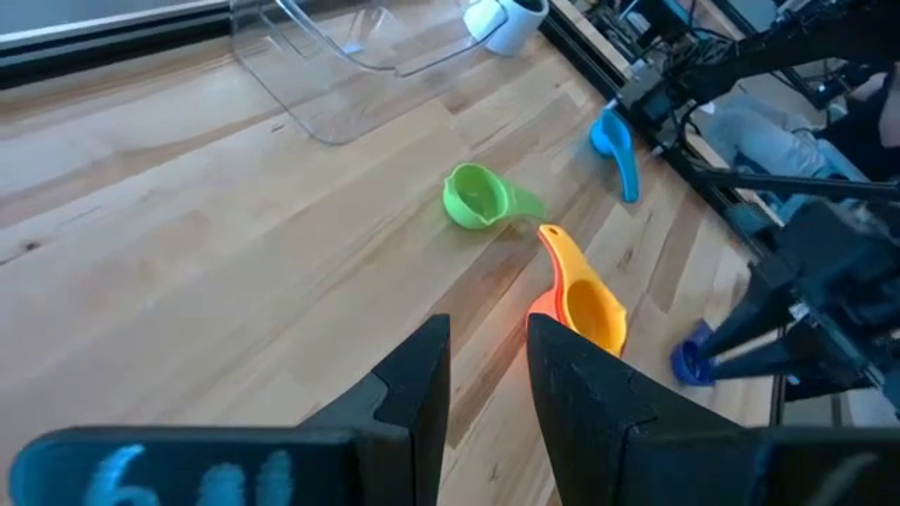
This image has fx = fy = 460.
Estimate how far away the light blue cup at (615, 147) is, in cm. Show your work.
Real size ~ 12.5 cm
Edges: (598, 115), (639, 192)
Apparent size = sqrt((639 - 598)**2 + (192 - 115)**2) = 87 px
Distance = focal length * real size / apparent size = 460 * 12.5 / 87 = 66.1 cm
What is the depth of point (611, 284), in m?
0.535
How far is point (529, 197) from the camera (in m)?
0.490
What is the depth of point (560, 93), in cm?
69.1
